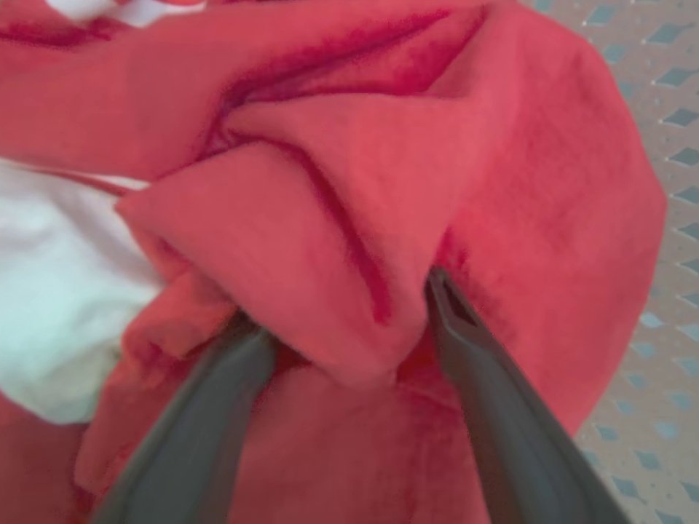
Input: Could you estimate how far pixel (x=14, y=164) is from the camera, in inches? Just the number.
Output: 3.5
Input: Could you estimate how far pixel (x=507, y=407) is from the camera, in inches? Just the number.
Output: 2.5
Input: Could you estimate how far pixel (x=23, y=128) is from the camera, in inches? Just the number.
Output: 3.3
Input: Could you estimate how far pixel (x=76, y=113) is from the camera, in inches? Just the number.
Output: 3.3
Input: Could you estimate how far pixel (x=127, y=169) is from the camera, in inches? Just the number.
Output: 3.5
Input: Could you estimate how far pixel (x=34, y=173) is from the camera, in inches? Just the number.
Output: 3.6
